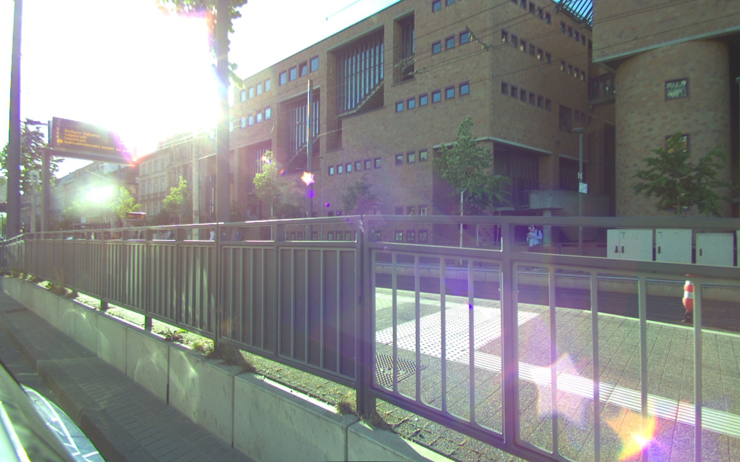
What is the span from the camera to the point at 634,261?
11.5 meters

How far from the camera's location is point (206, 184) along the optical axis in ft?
172

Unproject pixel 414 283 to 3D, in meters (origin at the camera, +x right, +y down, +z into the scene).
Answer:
(1.50, 1.57, 11.48)

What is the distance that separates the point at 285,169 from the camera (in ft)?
148

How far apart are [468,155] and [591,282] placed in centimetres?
637

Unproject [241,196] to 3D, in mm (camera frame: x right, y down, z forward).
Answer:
(-16076, -4276, 50206)

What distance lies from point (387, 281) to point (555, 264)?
19.6 ft

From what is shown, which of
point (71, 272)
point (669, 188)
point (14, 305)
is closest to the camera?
point (71, 272)

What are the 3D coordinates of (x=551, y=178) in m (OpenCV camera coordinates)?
(15.82, -4.23, 32.47)

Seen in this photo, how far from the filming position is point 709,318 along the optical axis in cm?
638

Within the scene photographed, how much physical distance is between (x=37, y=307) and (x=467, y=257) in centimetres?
1299

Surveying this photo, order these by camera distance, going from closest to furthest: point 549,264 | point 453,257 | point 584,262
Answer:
1. point 584,262
2. point 549,264
3. point 453,257

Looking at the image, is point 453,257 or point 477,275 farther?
point 453,257

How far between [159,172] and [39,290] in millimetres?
68467

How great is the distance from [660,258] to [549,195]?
1905cm

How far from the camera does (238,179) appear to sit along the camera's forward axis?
49.9m

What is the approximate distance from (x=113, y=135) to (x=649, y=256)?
48.1 ft

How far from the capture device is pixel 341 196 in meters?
37.1

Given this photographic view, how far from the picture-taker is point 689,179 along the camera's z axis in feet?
60.4

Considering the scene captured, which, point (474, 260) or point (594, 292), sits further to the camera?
point (474, 260)

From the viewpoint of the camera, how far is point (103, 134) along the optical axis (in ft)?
28.4

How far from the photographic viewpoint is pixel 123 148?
9046 millimetres

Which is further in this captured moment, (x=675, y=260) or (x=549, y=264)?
(x=549, y=264)
